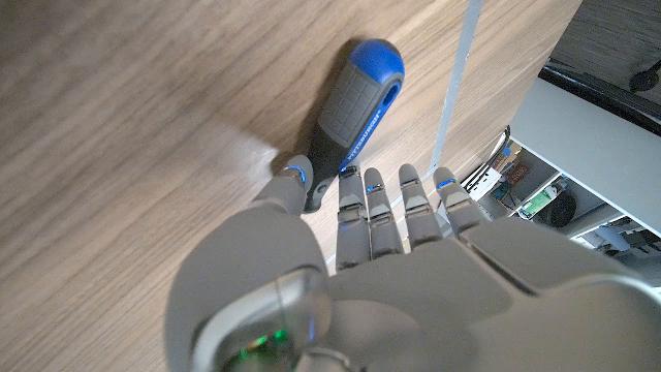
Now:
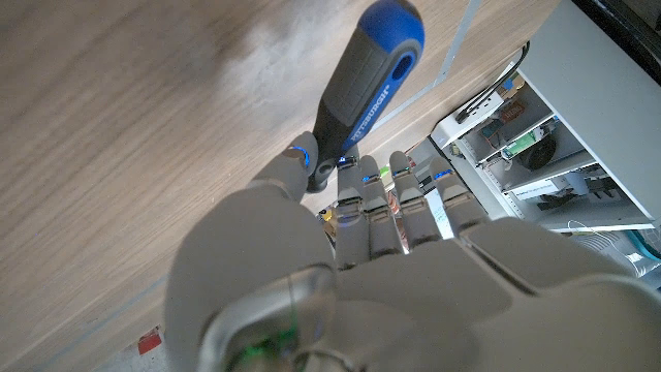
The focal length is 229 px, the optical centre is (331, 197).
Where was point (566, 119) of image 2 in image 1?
[574, 175]
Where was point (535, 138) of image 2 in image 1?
[550, 197]
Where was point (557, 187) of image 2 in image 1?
[592, 244]
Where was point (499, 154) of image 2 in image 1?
[517, 215]
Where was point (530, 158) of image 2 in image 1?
[551, 216]
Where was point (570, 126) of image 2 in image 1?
[581, 182]
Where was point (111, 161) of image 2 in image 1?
[138, 292]
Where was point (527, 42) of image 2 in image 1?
[507, 127]
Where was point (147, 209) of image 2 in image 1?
[164, 327]
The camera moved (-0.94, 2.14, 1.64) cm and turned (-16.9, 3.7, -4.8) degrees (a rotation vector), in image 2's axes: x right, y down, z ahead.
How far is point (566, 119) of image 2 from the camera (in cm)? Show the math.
Same point in image 1: (574, 175)
Lens distortion: small
Without the rotation = (574, 175) rotated by (16.9, -3.7, 4.8) degrees = (561, 127)
Disparity in y = 127 − 119 = 8 px, too small to triangulate
Depth by eye ≈ 116.9 cm
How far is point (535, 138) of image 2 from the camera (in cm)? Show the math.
Same point in image 1: (550, 197)
Lens distortion: small
Without the rotation = (550, 197) rotated by (16.9, -3.7, 4.8) degrees = (532, 147)
Disparity in y = 147 − 138 = 9 px, too small to triangulate
Depth by eye ≈ 144.1 cm
